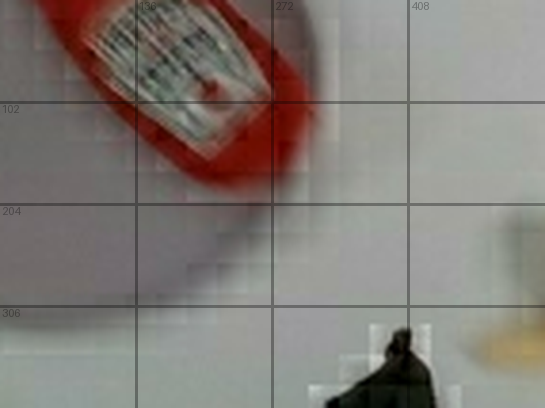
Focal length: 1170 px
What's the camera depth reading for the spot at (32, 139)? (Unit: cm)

57.7

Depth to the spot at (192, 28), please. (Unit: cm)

54.4

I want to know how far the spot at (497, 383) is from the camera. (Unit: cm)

57.3

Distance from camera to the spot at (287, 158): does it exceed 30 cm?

yes

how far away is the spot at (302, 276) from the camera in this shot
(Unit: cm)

57.9

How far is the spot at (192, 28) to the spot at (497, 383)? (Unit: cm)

22.6

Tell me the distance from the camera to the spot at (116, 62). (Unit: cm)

54.6

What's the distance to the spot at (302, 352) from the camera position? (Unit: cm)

58.0

